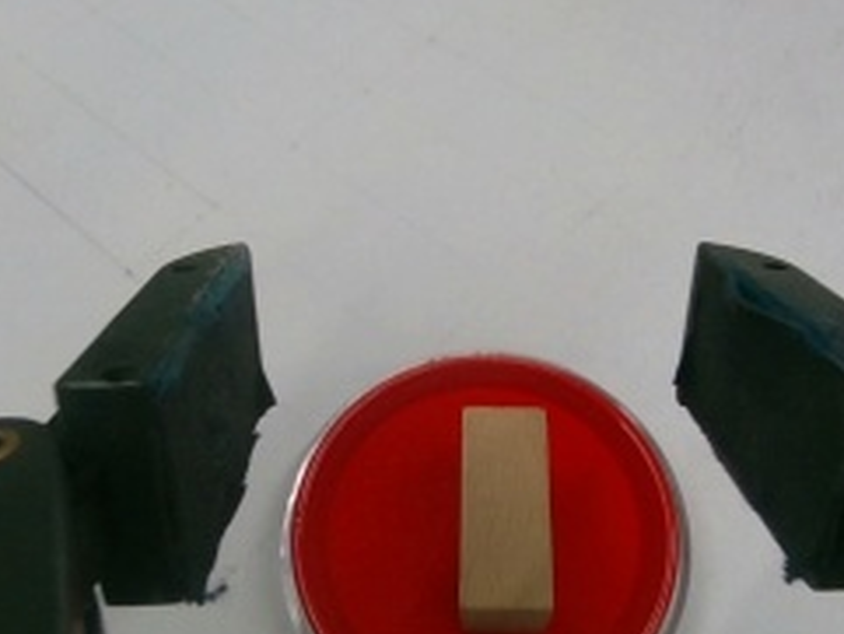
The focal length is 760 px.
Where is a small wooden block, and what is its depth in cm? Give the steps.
Location: (506, 520)
Edges: (464, 520), (551, 520)
Size in pixels = 551 - 464 = 87 px
Real size ≈ 1.4 cm
Distance = focal length * real size / size in pixels = 760 * 1.4 / 87 = 12.2 cm
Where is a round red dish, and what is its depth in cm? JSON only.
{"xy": [393, 544], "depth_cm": 14.8}
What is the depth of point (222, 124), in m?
0.229
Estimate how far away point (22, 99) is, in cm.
24.0
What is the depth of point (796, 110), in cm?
21.8
